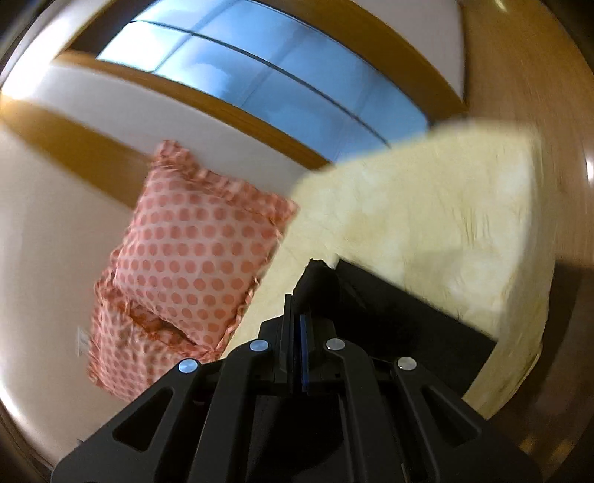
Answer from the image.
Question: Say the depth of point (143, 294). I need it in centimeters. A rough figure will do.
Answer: ~48 cm

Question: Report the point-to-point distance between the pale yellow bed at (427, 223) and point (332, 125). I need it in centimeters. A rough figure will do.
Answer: ~100 cm

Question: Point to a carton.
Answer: Not in frame

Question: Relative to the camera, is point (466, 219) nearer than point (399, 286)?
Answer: Yep

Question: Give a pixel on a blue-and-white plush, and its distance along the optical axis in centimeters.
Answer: Not in this picture

